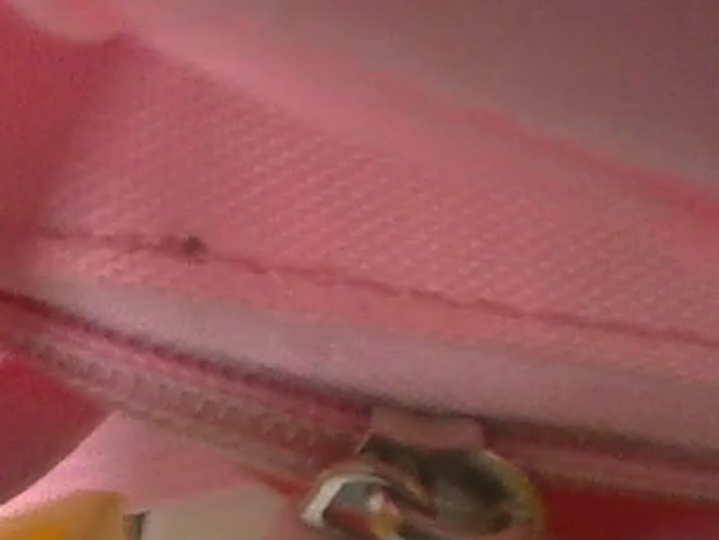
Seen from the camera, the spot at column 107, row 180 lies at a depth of 7.5 centimetres.
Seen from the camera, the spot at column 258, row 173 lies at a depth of 7.5 centimetres.
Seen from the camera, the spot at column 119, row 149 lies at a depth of 7.5 centimetres.
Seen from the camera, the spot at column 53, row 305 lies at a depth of 7.5 centimetres.
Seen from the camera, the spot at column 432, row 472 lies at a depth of 7.6 centimetres.
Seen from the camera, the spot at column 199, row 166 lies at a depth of 7.5 centimetres.
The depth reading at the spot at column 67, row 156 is 7.5 centimetres.
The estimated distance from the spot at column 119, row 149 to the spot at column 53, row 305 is 1.4 centimetres.
